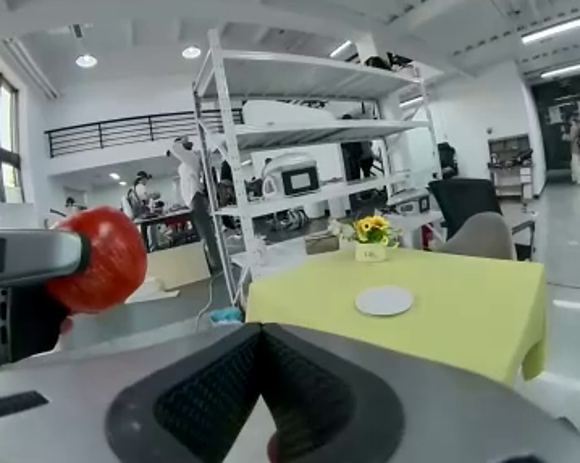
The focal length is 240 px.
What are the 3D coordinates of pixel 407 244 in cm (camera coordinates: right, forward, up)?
(134.9, 271.0, -16.3)

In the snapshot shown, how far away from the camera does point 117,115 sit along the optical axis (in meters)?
5.169

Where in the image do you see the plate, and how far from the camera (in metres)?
(385,304), 0.629 metres

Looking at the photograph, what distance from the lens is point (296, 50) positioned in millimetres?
5301

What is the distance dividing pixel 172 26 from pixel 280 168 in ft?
18.418

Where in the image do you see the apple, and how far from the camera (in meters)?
[105,257], 0.126 meters

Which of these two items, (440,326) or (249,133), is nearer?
(440,326)

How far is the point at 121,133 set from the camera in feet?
17.567

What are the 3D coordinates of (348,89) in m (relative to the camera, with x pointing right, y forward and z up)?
(0.562, 2.010, 1.287)

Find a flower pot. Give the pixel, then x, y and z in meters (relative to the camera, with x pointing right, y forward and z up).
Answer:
[372, 233], at (0.314, 0.920, -0.009)

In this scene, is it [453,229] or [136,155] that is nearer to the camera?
[453,229]

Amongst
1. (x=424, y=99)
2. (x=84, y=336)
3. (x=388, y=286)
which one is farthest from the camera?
(x=424, y=99)

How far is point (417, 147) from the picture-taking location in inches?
210.54

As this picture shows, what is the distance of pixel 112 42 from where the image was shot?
3.843 m

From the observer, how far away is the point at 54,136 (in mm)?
4439

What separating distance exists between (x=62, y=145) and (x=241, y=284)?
7.030 metres

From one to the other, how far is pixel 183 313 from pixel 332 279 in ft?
4.794

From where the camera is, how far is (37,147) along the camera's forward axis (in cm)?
393.3

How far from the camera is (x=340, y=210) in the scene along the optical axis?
4587 mm

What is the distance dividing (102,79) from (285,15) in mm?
6188
